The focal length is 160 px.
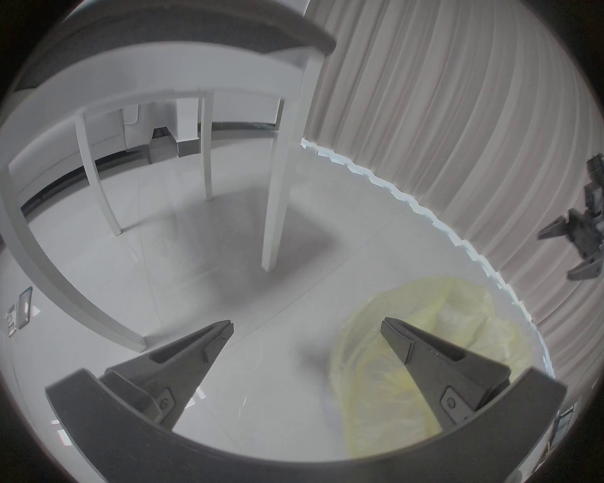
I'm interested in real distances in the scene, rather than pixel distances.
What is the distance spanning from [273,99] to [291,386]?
2280 mm

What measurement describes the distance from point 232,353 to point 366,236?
0.563m

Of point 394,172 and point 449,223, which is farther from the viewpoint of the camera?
point 394,172

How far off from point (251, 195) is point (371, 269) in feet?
1.680

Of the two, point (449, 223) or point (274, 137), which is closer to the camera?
point (449, 223)

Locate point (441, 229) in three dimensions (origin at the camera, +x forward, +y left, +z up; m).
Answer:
(0.978, -1.024, 0.105)

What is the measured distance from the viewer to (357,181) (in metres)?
1.082

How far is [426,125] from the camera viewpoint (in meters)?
0.829

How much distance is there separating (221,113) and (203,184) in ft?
4.630

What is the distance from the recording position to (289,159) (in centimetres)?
21.4

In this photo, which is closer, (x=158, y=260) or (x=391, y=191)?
(x=158, y=260)

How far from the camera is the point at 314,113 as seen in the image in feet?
4.364

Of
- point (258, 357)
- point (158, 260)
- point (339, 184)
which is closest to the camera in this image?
point (258, 357)

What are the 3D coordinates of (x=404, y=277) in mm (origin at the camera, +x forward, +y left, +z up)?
(502, -351, -116)

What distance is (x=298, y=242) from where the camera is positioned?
490mm

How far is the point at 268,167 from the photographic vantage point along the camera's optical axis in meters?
0.869

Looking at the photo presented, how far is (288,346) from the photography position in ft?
0.924

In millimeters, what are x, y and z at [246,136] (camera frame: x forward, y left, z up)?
(1333, 529, 1011)

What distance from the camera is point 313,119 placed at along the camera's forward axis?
137.2cm

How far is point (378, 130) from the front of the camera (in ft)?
3.512

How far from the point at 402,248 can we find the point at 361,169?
95.7 centimetres

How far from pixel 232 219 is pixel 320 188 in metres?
0.495

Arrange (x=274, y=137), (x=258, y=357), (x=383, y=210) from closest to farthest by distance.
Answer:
1. (x=258, y=357)
2. (x=383, y=210)
3. (x=274, y=137)
